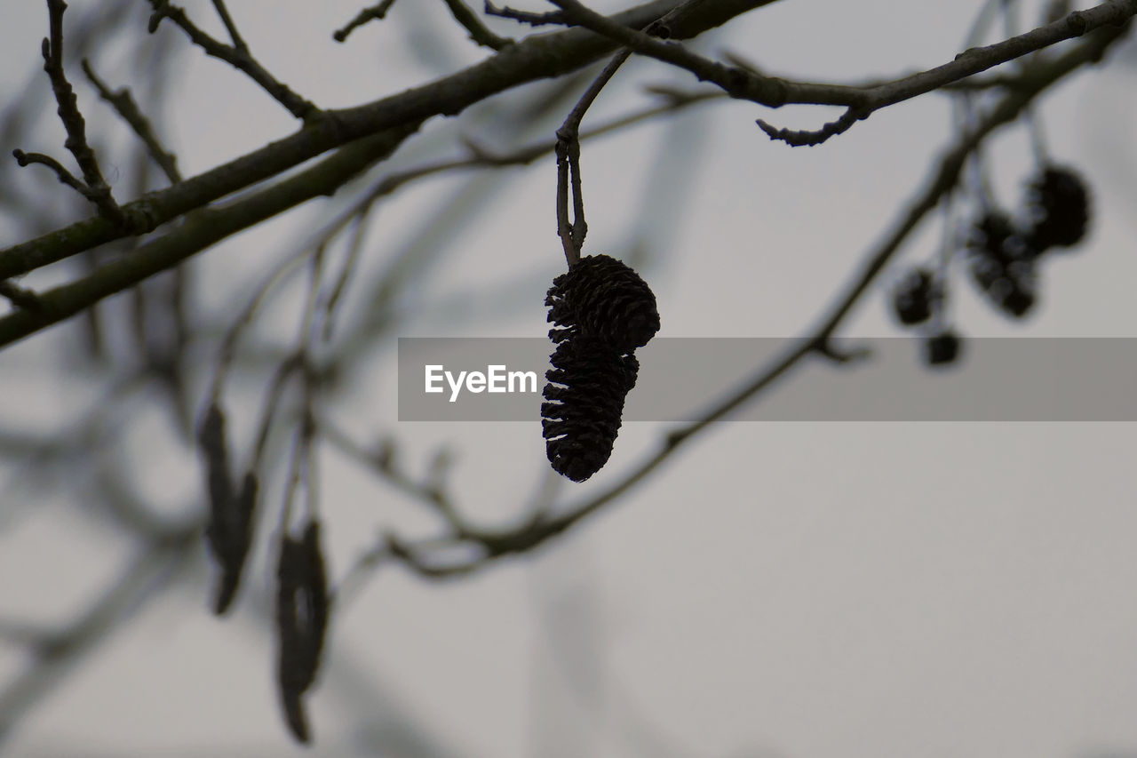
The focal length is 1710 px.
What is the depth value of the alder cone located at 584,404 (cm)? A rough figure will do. 20 centimeters.
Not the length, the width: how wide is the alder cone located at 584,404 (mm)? 9 millimeters.
